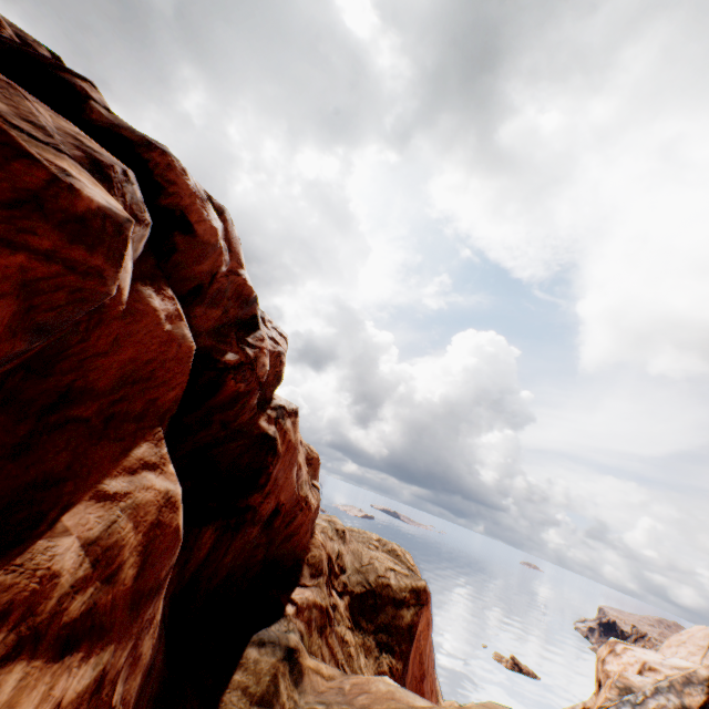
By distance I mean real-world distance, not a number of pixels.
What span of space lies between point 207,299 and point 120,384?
372 centimetres

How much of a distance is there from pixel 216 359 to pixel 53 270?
6.13 metres

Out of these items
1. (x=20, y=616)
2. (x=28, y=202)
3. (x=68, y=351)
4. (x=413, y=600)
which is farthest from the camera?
(x=413, y=600)

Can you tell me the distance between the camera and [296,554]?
14391 mm

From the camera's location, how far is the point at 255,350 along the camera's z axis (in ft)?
35.5

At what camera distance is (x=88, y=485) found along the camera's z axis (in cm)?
490

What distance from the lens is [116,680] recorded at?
16.1ft

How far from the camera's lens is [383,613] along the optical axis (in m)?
15.7

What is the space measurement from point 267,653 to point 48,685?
24.5 feet

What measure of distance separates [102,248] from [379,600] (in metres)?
18.0

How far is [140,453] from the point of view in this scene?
5.95 metres

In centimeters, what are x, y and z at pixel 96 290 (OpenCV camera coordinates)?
(-269, -67, 371)

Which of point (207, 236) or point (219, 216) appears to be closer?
point (207, 236)

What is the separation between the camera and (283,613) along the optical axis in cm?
1130

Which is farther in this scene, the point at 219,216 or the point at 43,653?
the point at 219,216

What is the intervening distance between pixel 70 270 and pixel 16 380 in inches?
80.2

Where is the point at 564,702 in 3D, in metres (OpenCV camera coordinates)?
(45.04, 74.76, 76.06)

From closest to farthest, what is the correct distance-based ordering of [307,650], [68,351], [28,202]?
[28,202] < [68,351] < [307,650]

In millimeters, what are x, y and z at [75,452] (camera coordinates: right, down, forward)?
(-3948, 1389, 5023)

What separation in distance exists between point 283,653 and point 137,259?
1058 cm

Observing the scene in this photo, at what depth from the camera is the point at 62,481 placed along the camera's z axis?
15.3 ft

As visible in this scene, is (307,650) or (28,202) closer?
(28,202)

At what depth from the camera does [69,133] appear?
4.12 m
